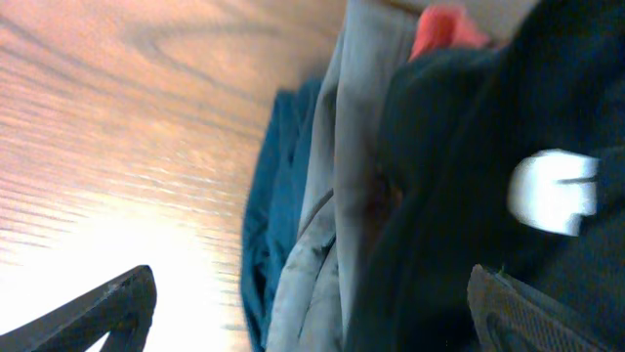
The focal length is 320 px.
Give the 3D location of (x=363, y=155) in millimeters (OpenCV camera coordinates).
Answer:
(30, -10, 173)

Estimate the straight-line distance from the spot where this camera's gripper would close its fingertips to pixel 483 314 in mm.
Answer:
49

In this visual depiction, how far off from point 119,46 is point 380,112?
20.2 cm

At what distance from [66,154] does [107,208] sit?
0.049 m

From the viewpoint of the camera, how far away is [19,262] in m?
0.219

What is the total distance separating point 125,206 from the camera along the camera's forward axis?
9.24 inches

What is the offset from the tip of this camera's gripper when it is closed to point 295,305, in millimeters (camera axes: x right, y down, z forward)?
(-7, 34, 71)

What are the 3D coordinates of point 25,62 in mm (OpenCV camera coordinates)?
(-201, -80, 223)

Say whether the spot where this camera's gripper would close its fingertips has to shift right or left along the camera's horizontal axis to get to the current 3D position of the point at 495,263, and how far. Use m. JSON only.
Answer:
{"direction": "right", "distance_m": 0.077}

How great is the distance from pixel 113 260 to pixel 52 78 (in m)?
0.139

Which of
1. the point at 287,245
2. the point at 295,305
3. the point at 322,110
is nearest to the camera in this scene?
the point at 295,305

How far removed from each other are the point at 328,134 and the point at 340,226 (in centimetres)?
5.5

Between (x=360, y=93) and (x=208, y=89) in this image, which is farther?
(x=208, y=89)

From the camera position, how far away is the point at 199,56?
249 millimetres

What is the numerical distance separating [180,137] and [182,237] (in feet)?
0.252

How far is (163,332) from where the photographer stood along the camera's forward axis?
9.37 inches

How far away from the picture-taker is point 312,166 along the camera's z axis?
191 millimetres

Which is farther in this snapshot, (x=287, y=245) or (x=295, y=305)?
(x=287, y=245)

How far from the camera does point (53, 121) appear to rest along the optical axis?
22.6 cm

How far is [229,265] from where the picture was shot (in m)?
0.250

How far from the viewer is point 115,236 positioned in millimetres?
233

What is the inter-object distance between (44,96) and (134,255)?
0.430ft

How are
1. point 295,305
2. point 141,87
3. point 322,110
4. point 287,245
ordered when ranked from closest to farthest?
point 295,305 < point 322,110 < point 287,245 < point 141,87

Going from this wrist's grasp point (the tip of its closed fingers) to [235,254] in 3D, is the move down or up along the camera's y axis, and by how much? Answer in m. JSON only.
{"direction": "down", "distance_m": 0.029}

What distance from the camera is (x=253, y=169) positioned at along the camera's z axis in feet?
0.839

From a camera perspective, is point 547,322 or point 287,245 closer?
point 547,322

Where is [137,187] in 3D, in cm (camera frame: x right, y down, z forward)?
(-12.9, 1.0, 23.7)
